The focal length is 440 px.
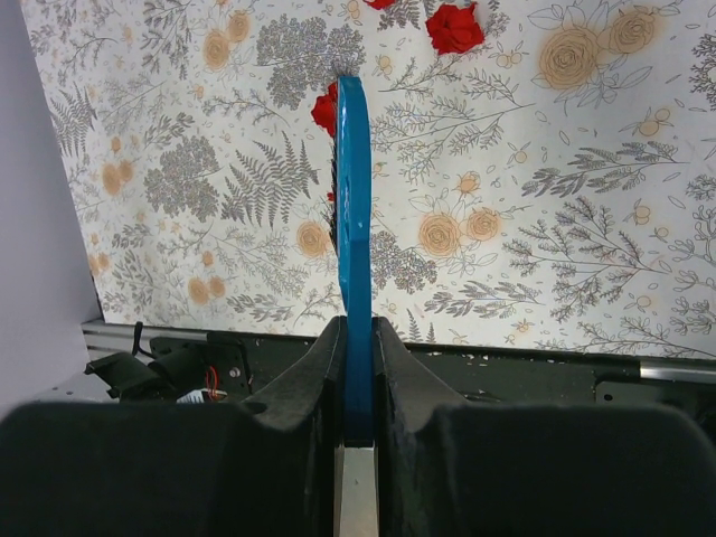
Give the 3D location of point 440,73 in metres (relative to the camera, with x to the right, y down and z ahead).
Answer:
(0.066, -0.171, 0.372)

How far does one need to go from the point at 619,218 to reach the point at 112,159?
0.641 m

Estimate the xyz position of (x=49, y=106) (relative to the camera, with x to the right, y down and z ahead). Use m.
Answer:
(-0.486, -0.258, 0.673)

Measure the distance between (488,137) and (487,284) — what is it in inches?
5.05

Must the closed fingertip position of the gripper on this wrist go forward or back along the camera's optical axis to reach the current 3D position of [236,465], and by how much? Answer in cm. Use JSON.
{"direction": "back", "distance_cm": 11.4}

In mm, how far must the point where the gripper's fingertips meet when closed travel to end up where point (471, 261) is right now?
271

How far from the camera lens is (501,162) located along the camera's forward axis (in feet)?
1.199

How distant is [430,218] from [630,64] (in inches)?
7.46

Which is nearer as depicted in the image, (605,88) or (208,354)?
(605,88)

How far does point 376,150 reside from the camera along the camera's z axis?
41.9 centimetres

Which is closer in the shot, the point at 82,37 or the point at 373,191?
the point at 373,191

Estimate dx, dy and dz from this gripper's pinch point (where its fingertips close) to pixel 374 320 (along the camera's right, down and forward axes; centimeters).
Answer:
(0.6, -0.4, -0.6)

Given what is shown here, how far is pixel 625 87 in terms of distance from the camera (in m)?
0.311

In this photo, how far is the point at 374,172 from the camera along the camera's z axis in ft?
1.400

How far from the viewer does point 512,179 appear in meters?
0.364

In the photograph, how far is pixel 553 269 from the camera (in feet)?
1.198

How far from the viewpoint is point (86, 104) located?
24.65 inches

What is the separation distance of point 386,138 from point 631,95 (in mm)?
198

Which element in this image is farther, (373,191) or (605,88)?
(373,191)

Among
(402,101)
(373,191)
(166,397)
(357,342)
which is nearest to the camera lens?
(357,342)

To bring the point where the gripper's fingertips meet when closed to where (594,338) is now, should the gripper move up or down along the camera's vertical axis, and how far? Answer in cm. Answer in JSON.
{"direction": "down", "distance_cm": 3.5}

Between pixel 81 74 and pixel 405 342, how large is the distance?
59.1 cm

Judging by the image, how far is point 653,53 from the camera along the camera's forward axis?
0.299m

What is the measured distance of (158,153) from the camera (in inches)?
22.62

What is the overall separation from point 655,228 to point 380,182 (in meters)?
0.231

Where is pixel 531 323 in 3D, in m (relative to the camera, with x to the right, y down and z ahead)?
(0.149, 0.045, 0.385)

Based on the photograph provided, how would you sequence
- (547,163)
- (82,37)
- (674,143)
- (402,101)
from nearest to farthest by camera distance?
(674,143) → (547,163) → (402,101) → (82,37)
